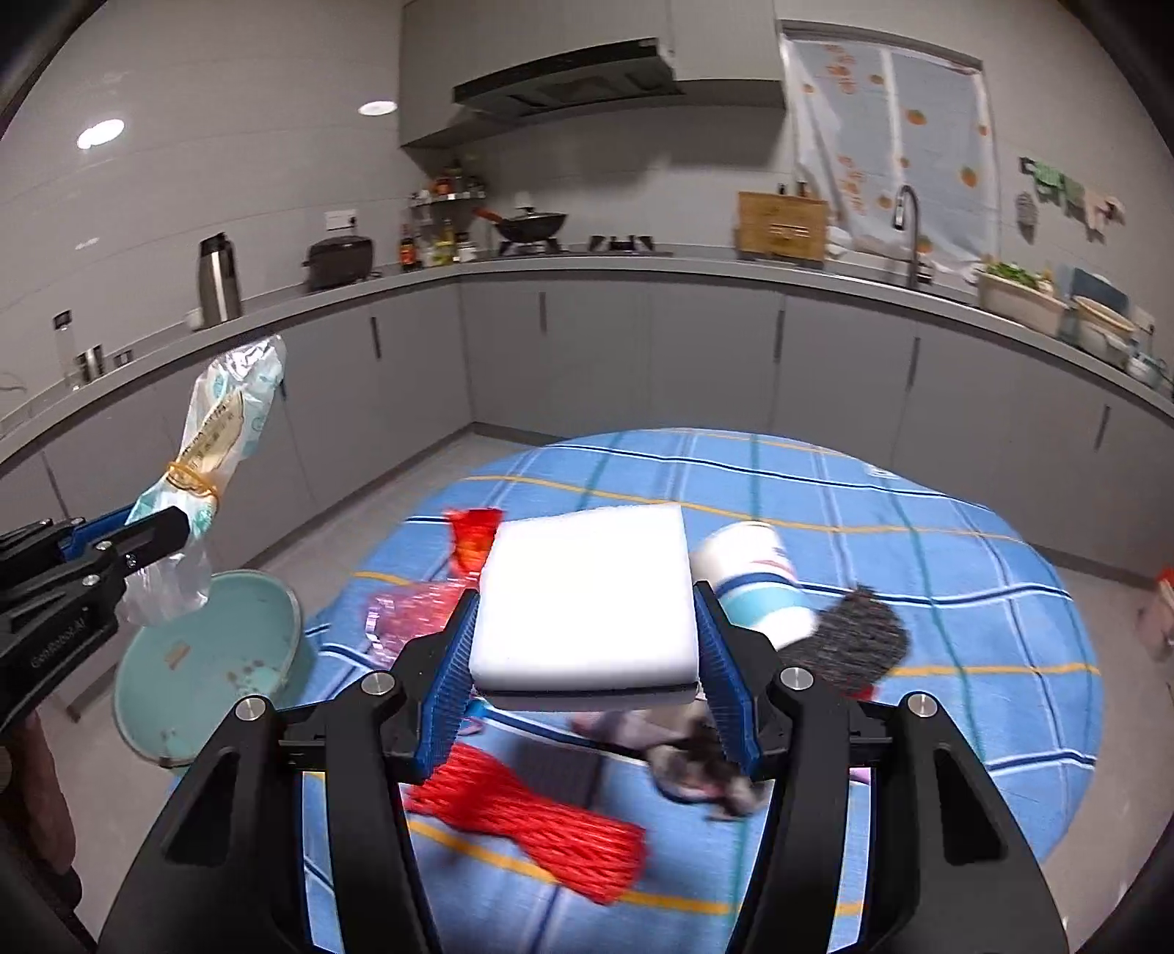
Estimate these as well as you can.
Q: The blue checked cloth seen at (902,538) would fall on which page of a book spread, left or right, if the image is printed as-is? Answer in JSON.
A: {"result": "right"}
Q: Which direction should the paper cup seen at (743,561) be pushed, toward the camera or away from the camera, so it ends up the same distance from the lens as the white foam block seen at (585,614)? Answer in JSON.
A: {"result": "toward the camera"}
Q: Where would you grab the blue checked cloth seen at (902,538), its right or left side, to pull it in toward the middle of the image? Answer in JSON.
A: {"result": "left"}
